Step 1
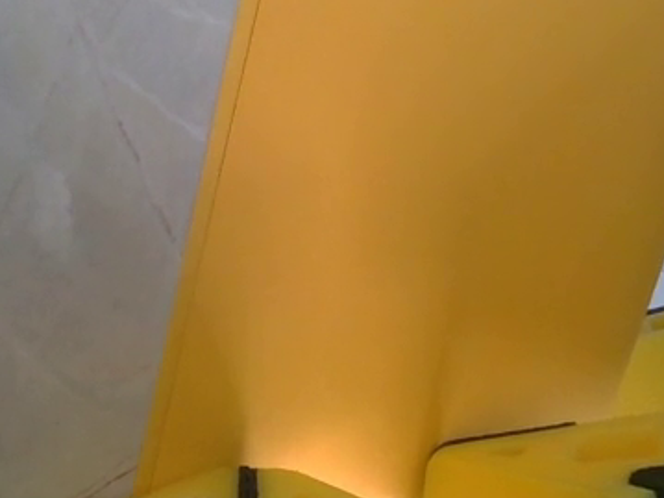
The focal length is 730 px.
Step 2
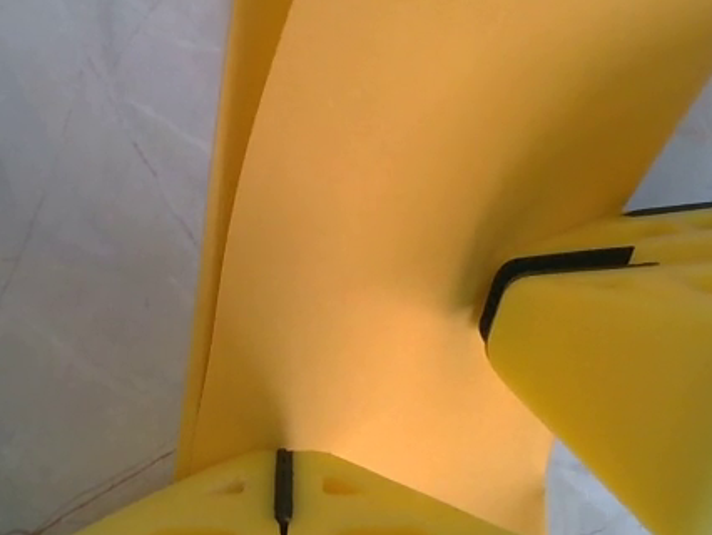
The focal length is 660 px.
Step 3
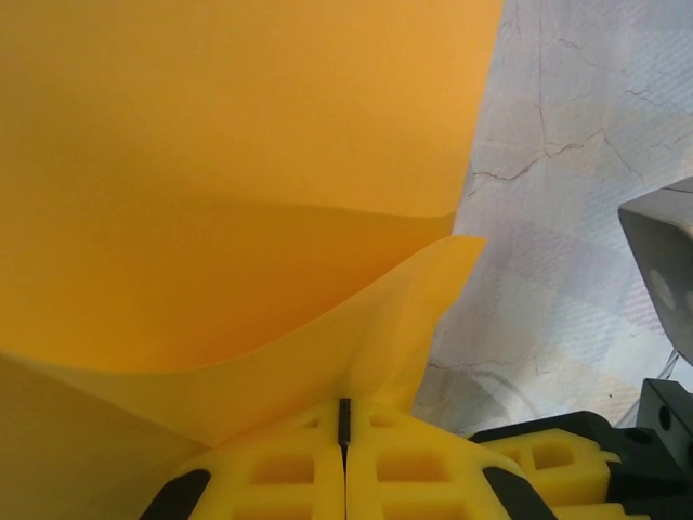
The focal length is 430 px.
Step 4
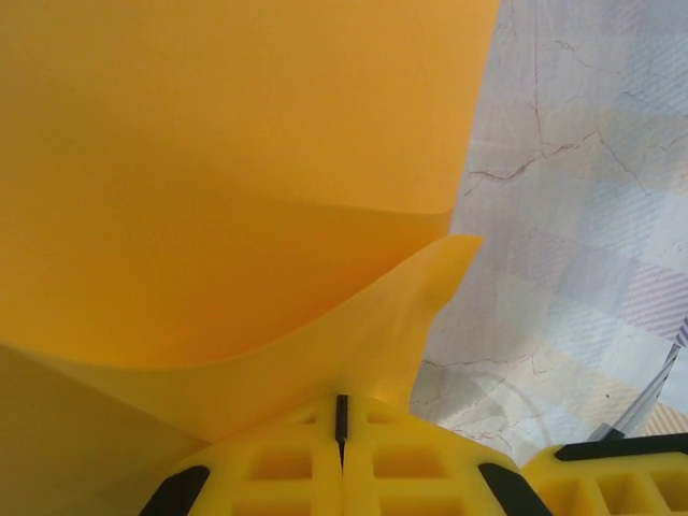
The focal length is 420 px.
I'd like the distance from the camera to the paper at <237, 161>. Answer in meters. 0.06
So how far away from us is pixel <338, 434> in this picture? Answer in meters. 0.07
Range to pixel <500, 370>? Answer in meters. 0.15
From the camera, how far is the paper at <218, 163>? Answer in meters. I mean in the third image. 0.06
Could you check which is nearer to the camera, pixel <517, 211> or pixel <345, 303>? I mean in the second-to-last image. pixel <345, 303>
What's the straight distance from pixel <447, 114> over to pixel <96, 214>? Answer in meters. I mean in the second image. 0.05
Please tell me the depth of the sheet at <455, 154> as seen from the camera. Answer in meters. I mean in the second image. 0.10
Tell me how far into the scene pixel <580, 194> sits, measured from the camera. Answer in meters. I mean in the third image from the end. 0.13
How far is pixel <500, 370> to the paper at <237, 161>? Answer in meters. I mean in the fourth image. 0.13
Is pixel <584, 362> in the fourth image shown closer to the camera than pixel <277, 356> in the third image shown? No.
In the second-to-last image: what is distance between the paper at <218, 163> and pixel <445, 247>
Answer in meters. 0.06
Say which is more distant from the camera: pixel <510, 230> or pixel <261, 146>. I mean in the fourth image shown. pixel <510, 230>
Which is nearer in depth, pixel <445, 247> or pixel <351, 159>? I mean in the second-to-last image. pixel <351, 159>
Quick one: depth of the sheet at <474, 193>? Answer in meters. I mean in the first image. 0.10
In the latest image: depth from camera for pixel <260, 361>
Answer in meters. 0.07
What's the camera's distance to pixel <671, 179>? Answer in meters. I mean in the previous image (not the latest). 0.21
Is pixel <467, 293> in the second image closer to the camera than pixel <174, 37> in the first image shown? No.
